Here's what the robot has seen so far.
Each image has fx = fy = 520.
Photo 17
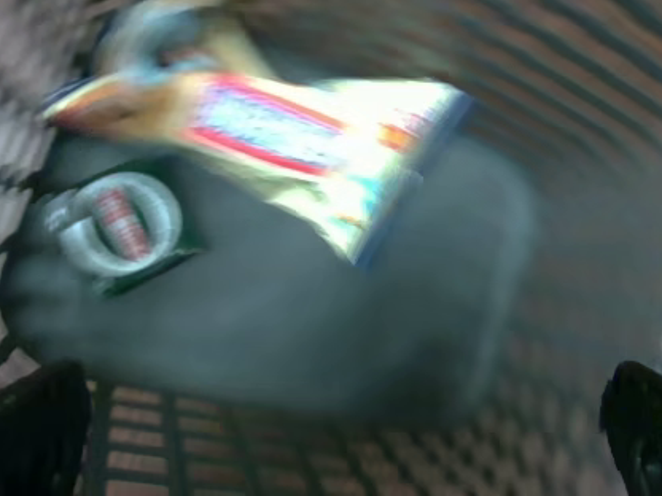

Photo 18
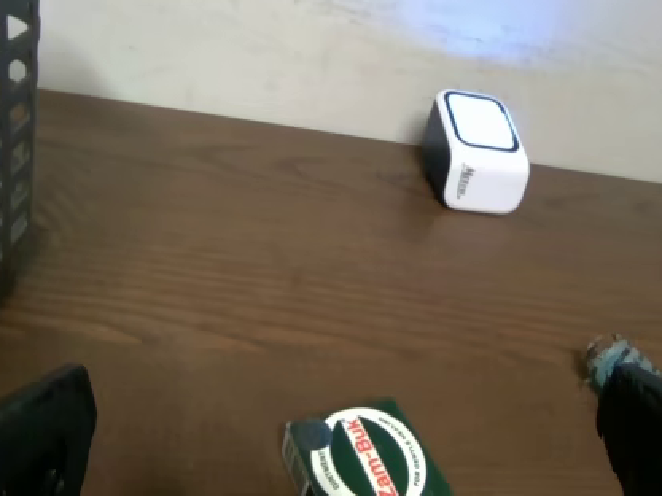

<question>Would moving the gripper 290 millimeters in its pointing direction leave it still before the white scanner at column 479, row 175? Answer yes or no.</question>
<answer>Yes.</answer>
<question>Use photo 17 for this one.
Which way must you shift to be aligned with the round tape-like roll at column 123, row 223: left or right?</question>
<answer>Left.</answer>
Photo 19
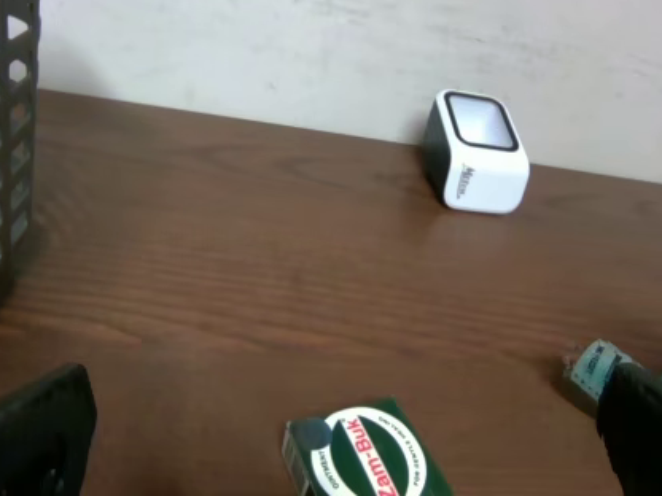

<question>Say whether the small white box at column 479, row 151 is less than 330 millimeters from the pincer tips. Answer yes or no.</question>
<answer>No.</answer>
